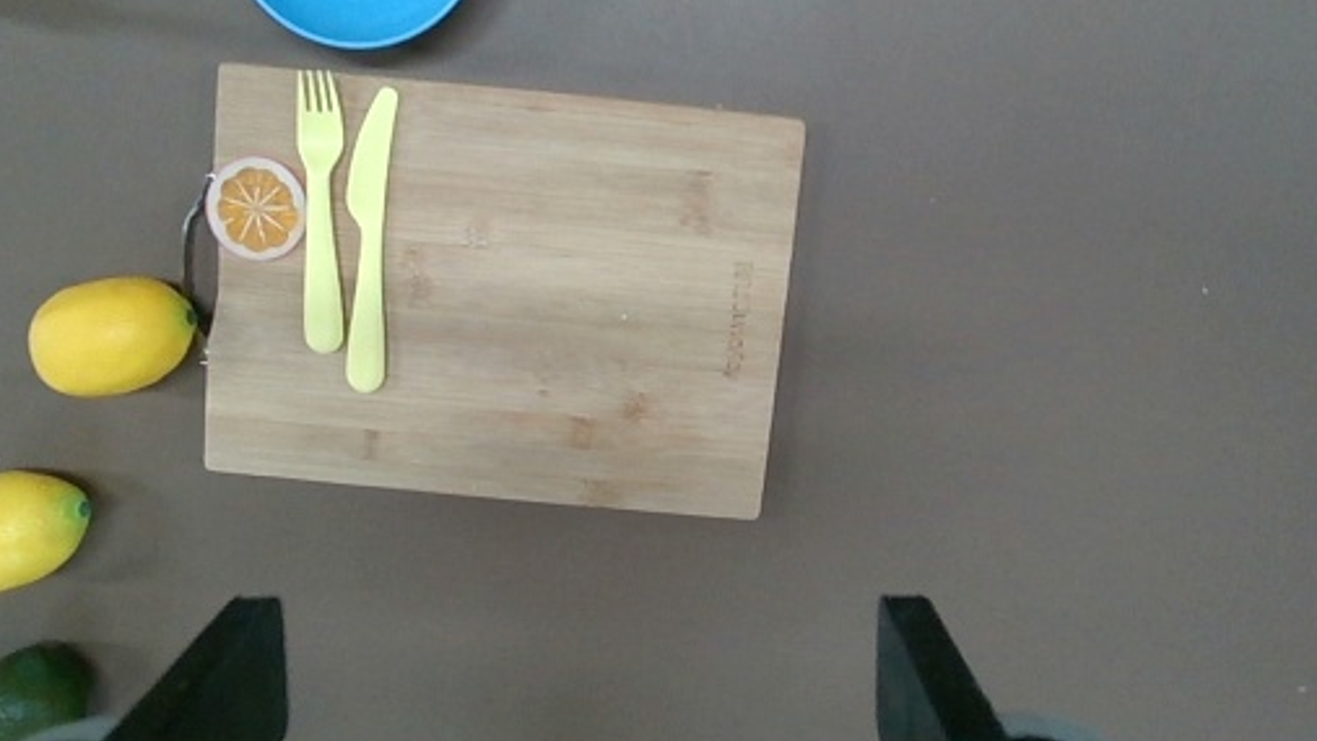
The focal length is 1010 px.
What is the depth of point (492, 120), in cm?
56.4
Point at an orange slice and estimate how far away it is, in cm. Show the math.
Position in the image: (255, 198)
Edge pixels: (255, 157), (255, 258)
Apparent size = 258 - 157 = 101 px
True size ≈ 5.7 cm
Distance = focal length · true size / apparent size = 1010 · 5.7 / 101 = 57.0 cm
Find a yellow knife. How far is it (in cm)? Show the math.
Position in the image: (370, 159)
Edge pixels: (361, 391), (373, 103)
Apparent size = √((373 - 361)² + (391 - 103)²) = 288 px
True size ≈ 16.5 cm
Distance = focal length · true size / apparent size = 1010 · 16.5 / 288 = 57.9 cm
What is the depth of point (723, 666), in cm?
62.4
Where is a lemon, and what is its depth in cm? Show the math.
Position in the image: (110, 336)
Edge pixels: (108, 278), (118, 392)
Apparent size = √((118 - 108)² + (392 - 278)²) = 114 px
True size ≈ 6.3 cm
Distance = focal length · true size / apparent size = 1010 · 6.3 / 114 = 55.8 cm
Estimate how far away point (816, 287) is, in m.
0.593
